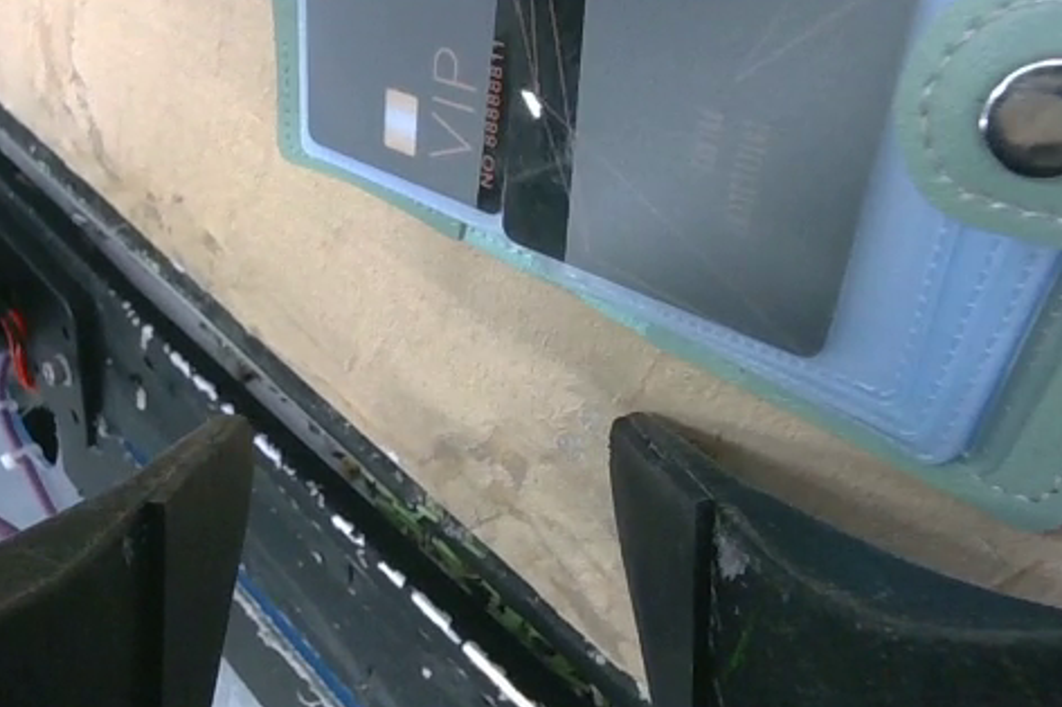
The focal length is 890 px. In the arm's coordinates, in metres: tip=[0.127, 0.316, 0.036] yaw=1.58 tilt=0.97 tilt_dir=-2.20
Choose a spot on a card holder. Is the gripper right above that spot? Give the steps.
Card holder: pixel (966, 338)
Going straight down, the gripper lands at: (541, 387)
Gap right in the picture ≈ 0.071 m
Gap up in the picture ≈ 0.033 m
Picture right, in the arm's axes = (cos(yaw), sin(yaw)) = (cos(1.58), sin(1.58)) = (-0.009, 1.000)
Picture up, in the arm's axes = (-sin(yaw), cos(yaw)) = (-1.000, -0.009)
Move = gap right × picture right + gap up × picture up = 0.071 × (-0.009, 1.000) + 0.033 × (-1.000, -0.009) = (-0.034, 0.071) m
New position = tip + move = (0.127, 0.316) + (-0.034, 0.071) = (0.093, 0.387) m
Distance to move = √((-0.034)² + 0.071²) = 0.079 m
Lined up (within 0.02 m)? 0.079 ≥ 0.02, so no
